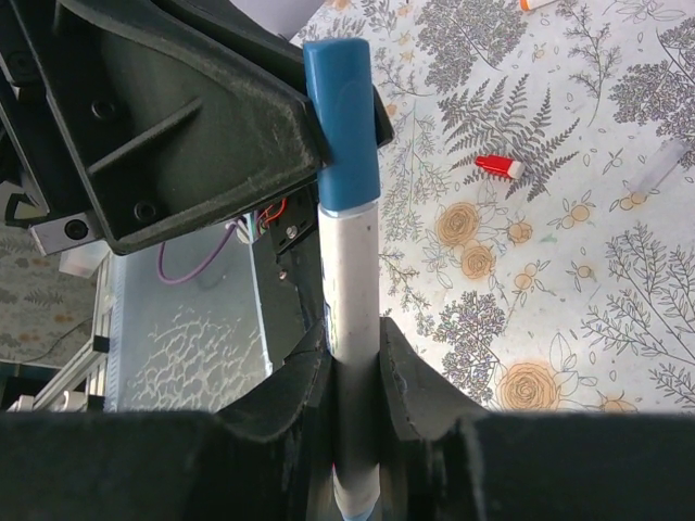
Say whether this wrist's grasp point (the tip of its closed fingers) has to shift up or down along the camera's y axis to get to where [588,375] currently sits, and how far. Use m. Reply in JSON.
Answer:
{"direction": "down", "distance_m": 0.051}

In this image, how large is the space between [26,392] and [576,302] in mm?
3017

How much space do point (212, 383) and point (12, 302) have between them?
2.028 metres

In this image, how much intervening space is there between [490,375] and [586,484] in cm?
31.6

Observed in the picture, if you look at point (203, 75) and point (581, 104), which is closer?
point (203, 75)

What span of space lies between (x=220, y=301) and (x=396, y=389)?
0.539 m

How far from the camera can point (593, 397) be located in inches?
10.94

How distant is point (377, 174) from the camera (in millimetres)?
93

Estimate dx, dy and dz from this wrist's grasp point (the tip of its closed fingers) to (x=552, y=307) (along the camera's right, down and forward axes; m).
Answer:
(0.135, 0.012, 0.164)

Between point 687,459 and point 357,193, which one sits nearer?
point 687,459

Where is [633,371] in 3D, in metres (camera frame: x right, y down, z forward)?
(0.168, 0.065, 0.268)

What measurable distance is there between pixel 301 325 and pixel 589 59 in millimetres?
342

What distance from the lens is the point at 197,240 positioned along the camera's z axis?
27.62 inches

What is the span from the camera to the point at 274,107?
0.282ft

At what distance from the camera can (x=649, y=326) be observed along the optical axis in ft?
0.884

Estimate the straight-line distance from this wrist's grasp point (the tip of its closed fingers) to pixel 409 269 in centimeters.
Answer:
26.4

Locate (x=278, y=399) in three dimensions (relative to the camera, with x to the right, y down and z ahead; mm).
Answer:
(-12, 24, 81)

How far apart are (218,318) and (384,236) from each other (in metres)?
0.262

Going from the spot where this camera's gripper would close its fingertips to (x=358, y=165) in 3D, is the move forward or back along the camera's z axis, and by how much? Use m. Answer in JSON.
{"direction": "back", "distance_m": 0.060}

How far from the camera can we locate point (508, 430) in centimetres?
3.2

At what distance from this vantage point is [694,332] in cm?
25.4

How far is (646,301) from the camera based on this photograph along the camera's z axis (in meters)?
0.275

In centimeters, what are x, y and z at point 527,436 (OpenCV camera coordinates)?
(1.3, 1.2, 3.2)

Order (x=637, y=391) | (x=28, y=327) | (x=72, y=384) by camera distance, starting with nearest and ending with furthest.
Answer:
(x=637, y=391)
(x=72, y=384)
(x=28, y=327)

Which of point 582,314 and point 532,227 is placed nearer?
point 582,314

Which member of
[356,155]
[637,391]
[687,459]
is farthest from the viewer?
[637,391]

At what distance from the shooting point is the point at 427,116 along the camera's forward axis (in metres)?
0.457
